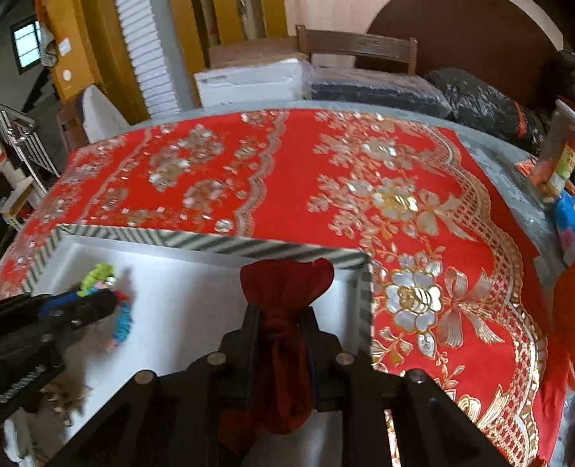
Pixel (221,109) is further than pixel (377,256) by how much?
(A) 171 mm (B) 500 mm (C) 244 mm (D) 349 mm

(C) 244 mm

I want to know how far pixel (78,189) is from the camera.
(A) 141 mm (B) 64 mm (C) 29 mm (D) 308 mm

(D) 308 mm

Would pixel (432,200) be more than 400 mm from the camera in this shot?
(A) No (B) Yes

(A) No

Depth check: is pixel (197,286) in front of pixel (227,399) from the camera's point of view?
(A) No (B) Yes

(A) No

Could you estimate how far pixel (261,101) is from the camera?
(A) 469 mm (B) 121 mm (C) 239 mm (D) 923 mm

(A) 469 mm

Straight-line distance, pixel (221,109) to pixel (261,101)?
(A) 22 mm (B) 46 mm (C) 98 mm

(C) 98 mm

